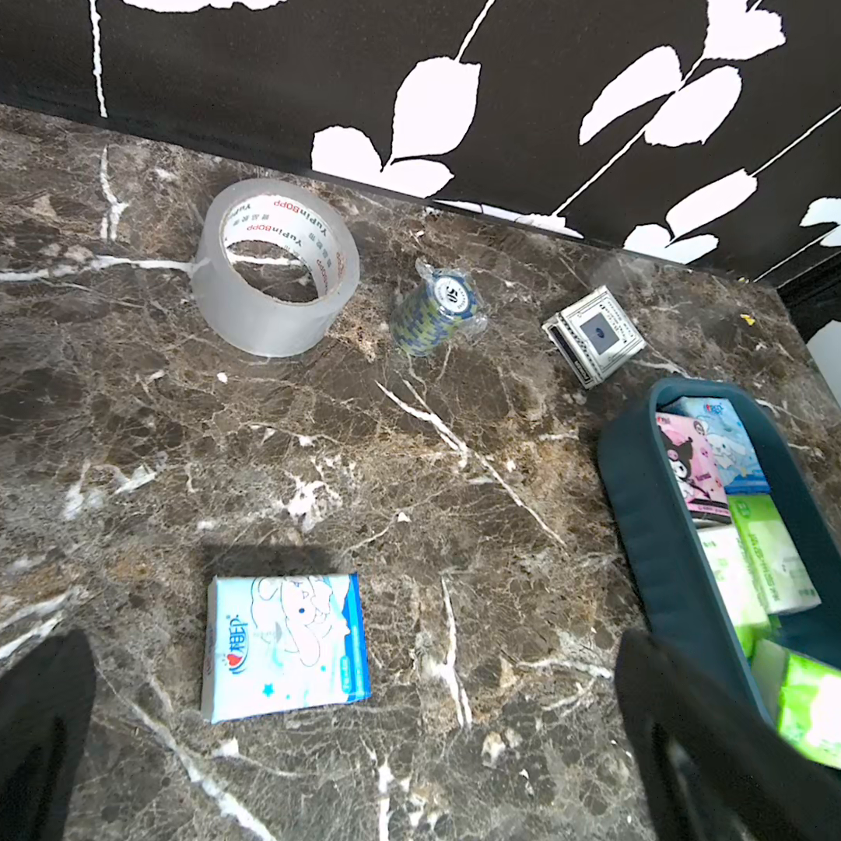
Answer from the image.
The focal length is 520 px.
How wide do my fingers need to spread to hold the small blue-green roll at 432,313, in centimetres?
It's about 3.7 centimetres across.
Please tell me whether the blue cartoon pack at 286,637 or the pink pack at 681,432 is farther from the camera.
The pink pack is farther.
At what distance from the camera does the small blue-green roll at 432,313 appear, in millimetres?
348 millimetres from the camera.
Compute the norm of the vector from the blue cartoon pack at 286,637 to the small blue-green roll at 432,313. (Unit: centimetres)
Looks like 20.1 centimetres.
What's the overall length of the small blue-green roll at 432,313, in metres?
About 0.063 metres.
